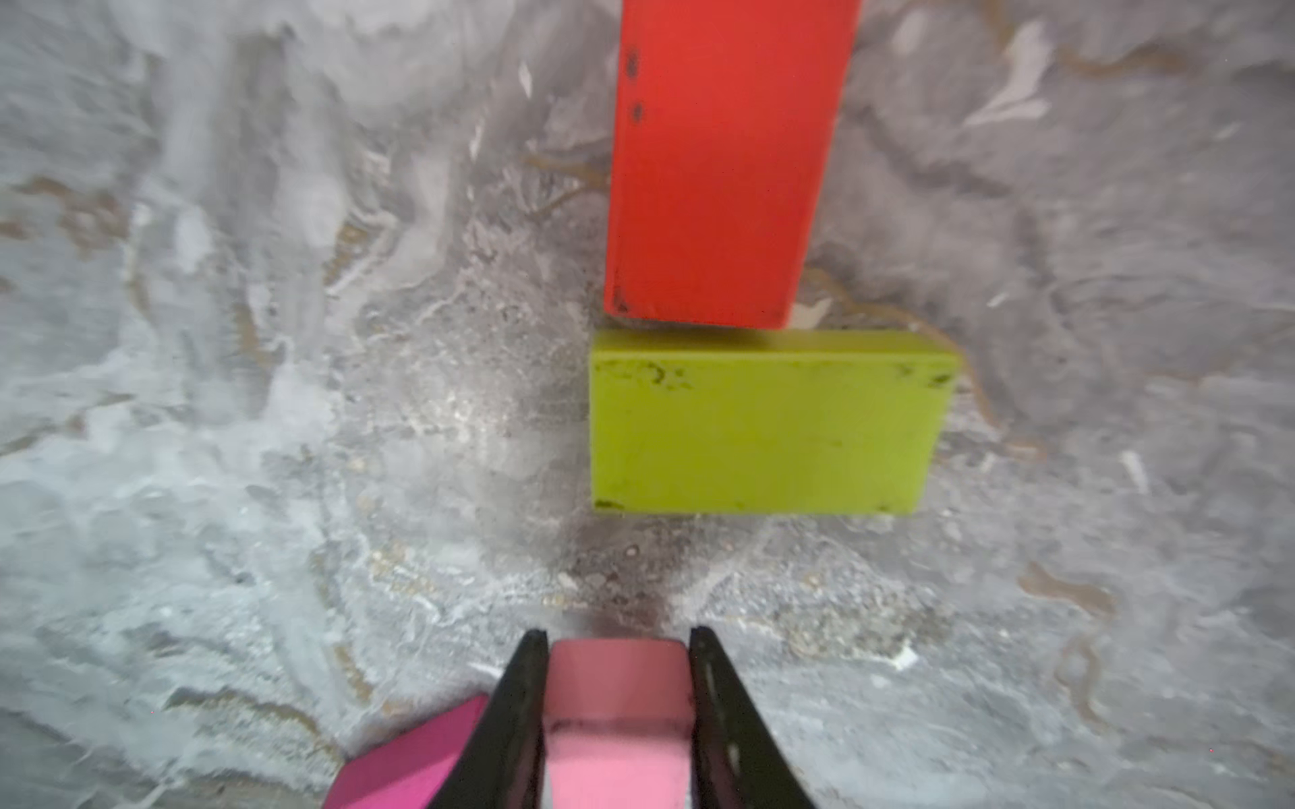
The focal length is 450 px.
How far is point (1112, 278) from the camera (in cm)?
8.3
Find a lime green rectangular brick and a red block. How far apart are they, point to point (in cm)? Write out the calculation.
Lime green rectangular brick: pixel (735, 423), depth ≈ 7.9 cm
Red block: pixel (730, 79), depth ≈ 5.9 cm
Gap across the image ≈ 4.3 cm
Depth gap = 7.9 − 5.9 = 2.0 cm
Distance = √(gap across the image² + depth gap²) = √(4.3² + 2.0²) = 4.7 cm
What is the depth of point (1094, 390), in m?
0.092
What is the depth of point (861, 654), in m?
0.122
